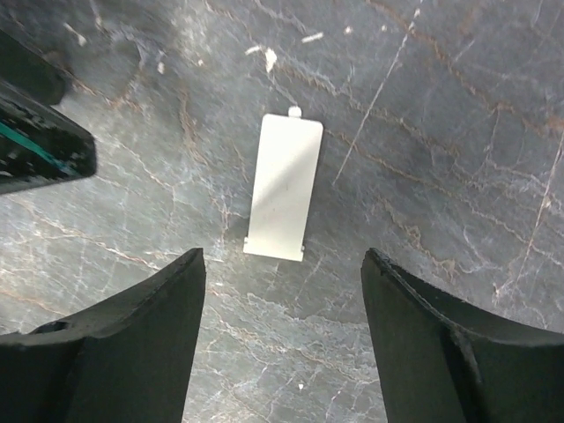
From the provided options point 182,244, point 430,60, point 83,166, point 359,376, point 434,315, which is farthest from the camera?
point 359,376

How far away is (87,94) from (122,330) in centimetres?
11.4

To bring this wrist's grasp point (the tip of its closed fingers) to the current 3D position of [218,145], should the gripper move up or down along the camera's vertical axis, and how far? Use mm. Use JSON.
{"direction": "up", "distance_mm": 44}

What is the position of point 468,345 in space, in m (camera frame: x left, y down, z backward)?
(-0.031, 0.022, -0.061)

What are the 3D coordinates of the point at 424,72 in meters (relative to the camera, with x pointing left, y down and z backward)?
(-0.053, -0.052, -0.141)

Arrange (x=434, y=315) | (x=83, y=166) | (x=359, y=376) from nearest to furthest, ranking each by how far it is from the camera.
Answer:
1. (x=434, y=315)
2. (x=83, y=166)
3. (x=359, y=376)

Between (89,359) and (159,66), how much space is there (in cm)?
11.7

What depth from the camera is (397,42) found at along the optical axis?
13.8 centimetres

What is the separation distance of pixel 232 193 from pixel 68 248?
8.4 centimetres

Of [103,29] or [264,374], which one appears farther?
[264,374]

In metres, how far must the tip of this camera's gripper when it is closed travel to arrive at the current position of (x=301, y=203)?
0.026

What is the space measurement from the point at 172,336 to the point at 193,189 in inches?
2.90

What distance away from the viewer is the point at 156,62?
0.479ft

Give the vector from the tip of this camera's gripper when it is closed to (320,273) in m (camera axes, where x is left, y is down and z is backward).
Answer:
(-0.017, 0.011, -0.025)

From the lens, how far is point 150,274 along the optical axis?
180 millimetres

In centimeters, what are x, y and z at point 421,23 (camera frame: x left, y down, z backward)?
(-5.0, -6.8, -13.5)

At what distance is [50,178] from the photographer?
4.04 inches

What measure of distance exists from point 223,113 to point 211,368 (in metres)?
0.131

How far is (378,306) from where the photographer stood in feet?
0.400

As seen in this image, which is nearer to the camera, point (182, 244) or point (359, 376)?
point (182, 244)

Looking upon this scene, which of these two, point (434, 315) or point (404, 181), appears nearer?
point (434, 315)

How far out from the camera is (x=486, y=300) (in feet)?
0.570

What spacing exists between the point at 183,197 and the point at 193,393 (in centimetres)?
11.2

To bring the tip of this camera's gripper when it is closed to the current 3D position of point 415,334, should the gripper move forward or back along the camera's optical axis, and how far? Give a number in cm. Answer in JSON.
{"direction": "back", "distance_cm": 6.3}

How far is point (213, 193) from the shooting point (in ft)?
0.537

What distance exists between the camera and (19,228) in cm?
17.6

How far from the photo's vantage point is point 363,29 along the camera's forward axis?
13.7 cm
